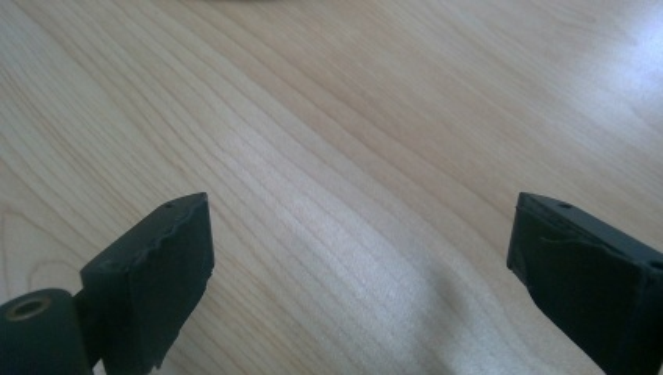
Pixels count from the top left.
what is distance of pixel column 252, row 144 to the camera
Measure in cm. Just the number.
14.7
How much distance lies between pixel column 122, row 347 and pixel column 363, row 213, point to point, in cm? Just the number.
9.1
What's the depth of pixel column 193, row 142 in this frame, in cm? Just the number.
14.6
